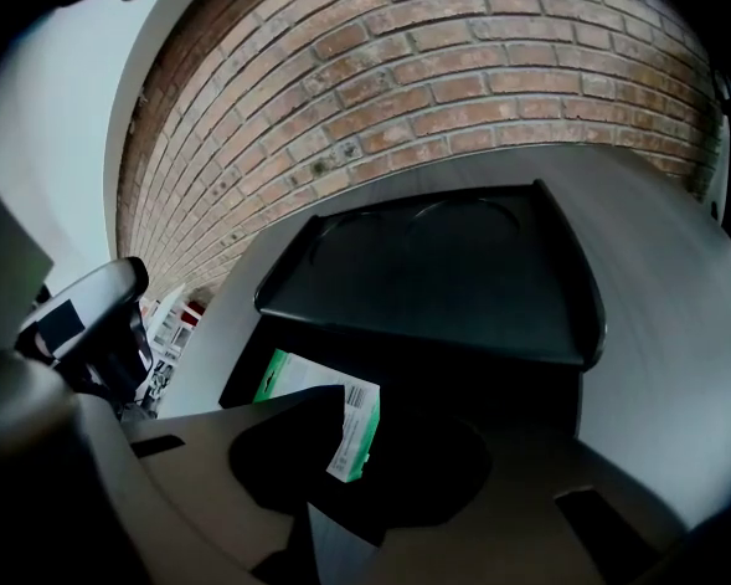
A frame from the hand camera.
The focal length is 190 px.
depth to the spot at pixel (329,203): 18.7 inches
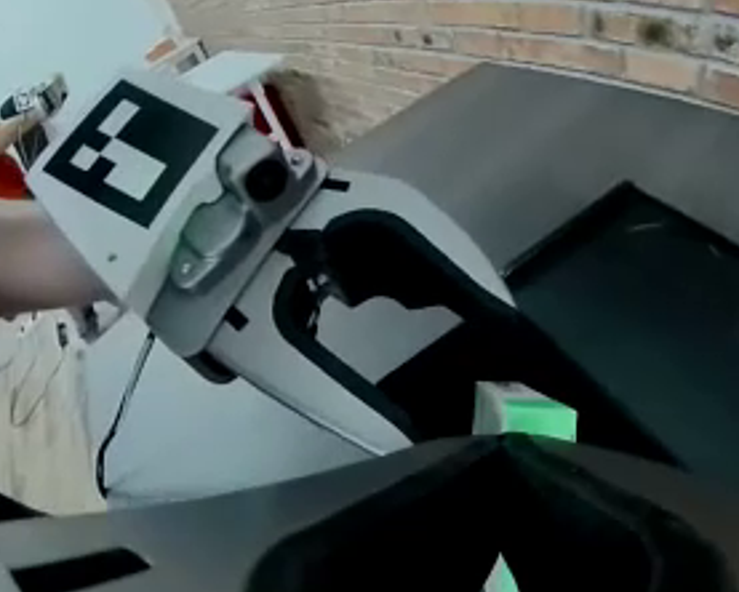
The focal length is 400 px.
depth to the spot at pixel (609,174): 14.3 inches
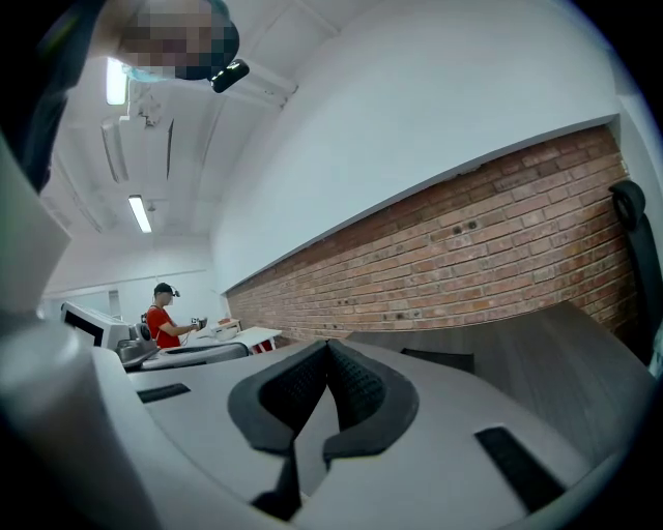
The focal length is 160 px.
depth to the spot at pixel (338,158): 30.8 inches
